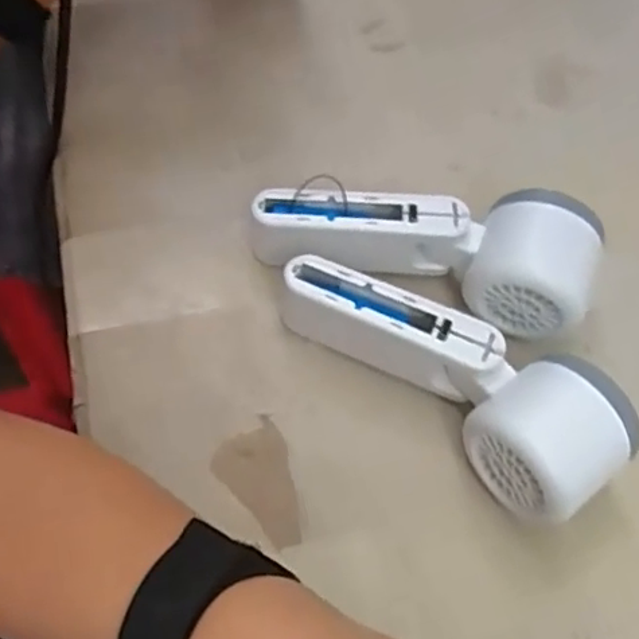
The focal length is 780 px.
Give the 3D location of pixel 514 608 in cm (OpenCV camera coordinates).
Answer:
(8.3, 12.4, 33.3)

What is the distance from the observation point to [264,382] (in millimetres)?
372

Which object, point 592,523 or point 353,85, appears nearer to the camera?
point 592,523

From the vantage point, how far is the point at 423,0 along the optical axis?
0.490 m

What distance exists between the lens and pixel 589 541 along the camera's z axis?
349 millimetres

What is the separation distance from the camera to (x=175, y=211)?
0.408 m

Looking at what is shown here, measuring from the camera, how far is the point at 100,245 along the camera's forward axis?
39.5cm

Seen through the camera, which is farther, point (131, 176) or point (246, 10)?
point (246, 10)

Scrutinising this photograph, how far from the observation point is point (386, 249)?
383 millimetres

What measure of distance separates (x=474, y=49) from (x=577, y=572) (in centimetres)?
31.1

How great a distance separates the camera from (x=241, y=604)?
245mm

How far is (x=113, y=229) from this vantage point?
40.0 cm

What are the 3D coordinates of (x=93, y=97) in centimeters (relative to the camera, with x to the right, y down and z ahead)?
(-12.8, -12.5, 43.6)

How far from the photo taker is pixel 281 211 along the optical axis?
371 mm

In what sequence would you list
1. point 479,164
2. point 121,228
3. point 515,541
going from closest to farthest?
point 515,541
point 121,228
point 479,164

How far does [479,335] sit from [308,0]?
26.0 cm

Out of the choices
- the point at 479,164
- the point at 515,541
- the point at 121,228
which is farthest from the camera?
the point at 479,164

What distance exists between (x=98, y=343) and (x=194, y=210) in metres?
0.087

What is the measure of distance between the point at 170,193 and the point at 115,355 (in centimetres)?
9.7

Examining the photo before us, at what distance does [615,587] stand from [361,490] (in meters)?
0.118

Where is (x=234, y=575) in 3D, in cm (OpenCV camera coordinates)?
(-2.7, 8.2, 25.0)

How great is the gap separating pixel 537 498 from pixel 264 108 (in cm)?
25.8
